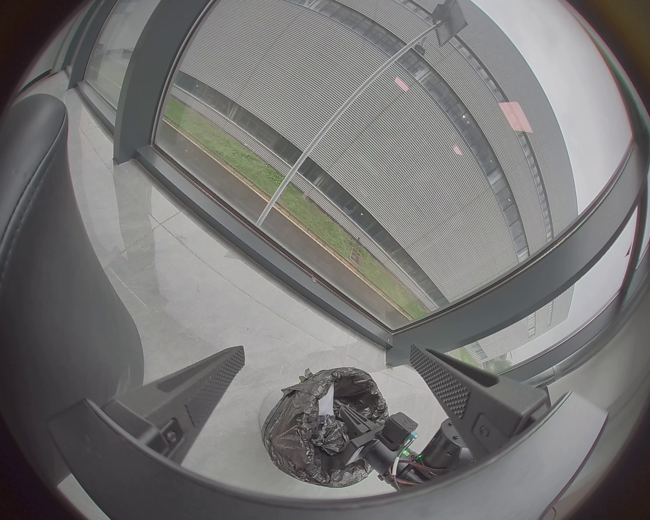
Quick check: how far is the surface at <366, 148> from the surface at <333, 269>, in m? about 0.405 metres
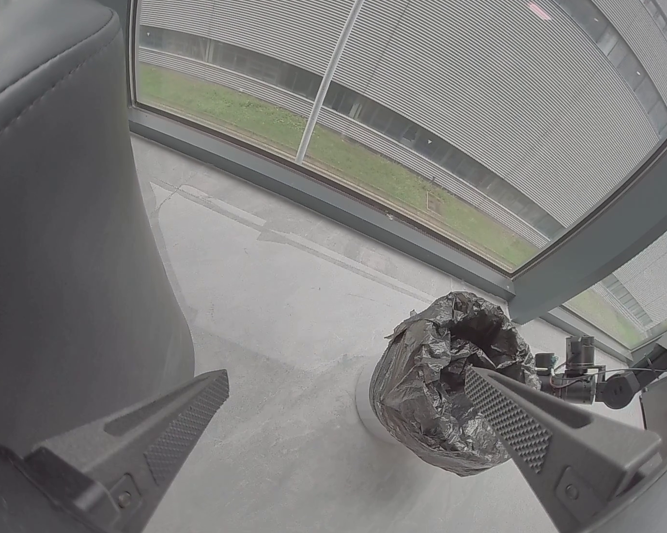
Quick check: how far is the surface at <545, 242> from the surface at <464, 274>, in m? about 0.283 metres
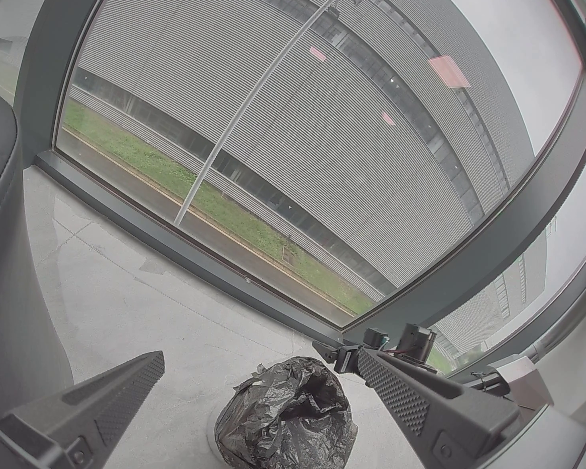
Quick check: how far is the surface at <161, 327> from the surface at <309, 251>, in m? about 0.476 metres
